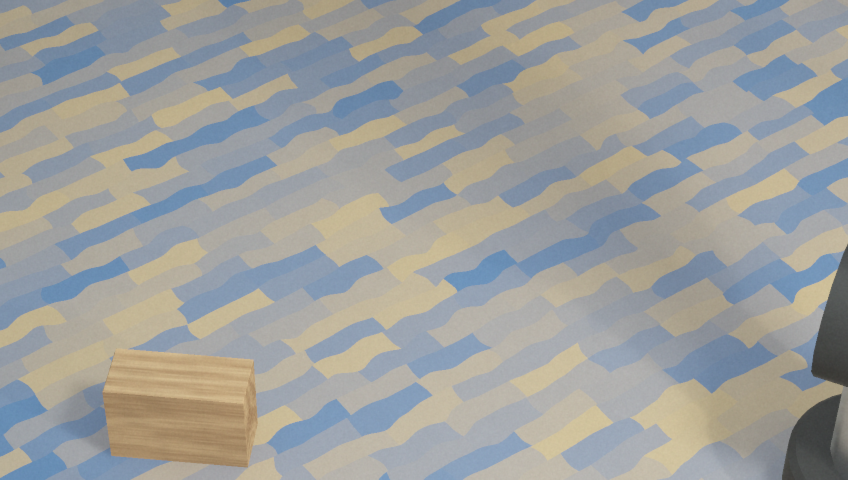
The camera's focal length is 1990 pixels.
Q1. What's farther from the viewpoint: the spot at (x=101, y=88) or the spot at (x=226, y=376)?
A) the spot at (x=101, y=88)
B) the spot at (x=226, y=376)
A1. A) the spot at (x=101, y=88)

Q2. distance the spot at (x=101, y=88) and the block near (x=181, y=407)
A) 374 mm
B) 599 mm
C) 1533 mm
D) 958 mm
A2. A) 374 mm

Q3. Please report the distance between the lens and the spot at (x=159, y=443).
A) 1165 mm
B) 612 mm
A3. A) 1165 mm

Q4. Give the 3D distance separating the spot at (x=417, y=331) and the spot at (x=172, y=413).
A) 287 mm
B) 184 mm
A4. B) 184 mm

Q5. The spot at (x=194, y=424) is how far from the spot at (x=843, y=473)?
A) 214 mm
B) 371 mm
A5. B) 371 mm

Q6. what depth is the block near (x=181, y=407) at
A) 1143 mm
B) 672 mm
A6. A) 1143 mm

